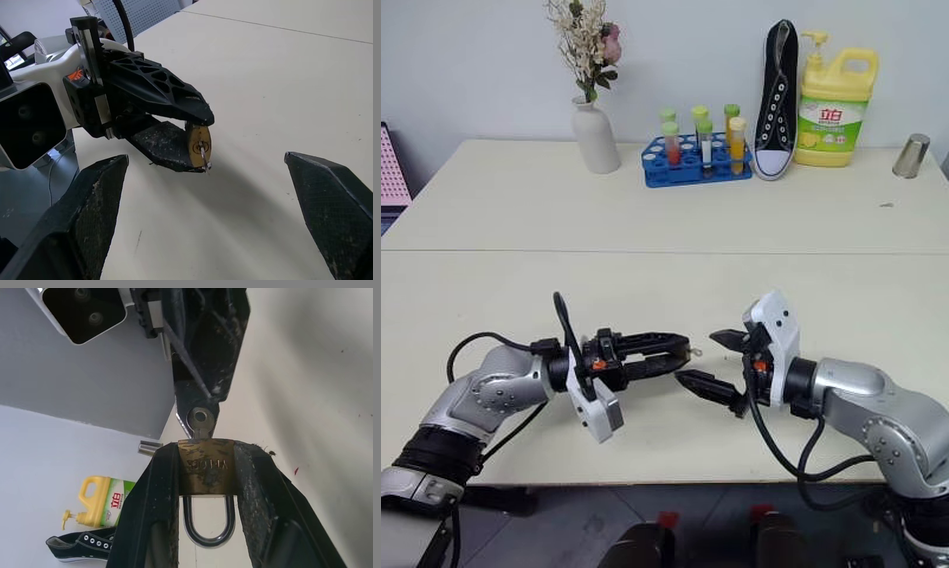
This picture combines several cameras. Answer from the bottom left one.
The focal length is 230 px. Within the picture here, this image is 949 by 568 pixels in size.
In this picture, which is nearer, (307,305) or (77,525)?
(307,305)

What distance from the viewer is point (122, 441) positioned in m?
0.873

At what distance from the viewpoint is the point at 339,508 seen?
137 millimetres

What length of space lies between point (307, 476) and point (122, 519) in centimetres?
15.0

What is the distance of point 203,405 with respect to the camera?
116 millimetres

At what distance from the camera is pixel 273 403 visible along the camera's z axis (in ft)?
0.737

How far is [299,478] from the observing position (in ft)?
0.569

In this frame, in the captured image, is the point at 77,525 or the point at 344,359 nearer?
the point at 344,359

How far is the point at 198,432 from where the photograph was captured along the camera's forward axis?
11.2 cm

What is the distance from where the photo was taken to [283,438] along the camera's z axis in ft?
0.655

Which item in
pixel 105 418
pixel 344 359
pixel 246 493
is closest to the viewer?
pixel 246 493

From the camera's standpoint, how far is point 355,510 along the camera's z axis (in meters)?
0.128

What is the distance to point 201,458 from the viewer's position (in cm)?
8.8

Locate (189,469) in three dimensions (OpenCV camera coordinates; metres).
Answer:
(0.001, 0.015, 0.087)

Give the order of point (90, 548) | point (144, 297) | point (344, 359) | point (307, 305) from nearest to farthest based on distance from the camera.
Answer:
point (144, 297) < point (344, 359) < point (307, 305) < point (90, 548)

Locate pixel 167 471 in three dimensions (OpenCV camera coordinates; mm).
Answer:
(-6, 13, 72)

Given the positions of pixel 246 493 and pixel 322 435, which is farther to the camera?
pixel 322 435

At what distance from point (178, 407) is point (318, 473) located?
0.366 feet

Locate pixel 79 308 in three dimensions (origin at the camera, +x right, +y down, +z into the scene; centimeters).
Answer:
(-5.7, -6.5, 12.1)

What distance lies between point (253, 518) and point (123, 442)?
0.841 m

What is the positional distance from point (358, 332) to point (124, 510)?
0.581 feet

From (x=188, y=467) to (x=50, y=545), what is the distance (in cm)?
60.4
